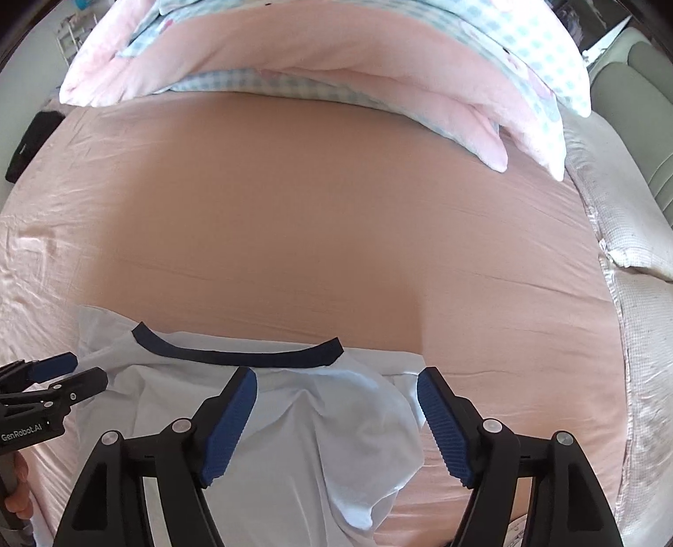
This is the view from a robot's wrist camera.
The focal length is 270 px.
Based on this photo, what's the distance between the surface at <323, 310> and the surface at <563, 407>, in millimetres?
299 millimetres

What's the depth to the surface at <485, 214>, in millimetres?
308 millimetres

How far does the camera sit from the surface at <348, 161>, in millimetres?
331 millimetres

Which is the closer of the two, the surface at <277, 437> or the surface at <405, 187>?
The surface at <277, 437>

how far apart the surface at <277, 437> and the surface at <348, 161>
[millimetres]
315 millimetres

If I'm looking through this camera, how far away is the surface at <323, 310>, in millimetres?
244 millimetres

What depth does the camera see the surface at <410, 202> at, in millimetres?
305 millimetres

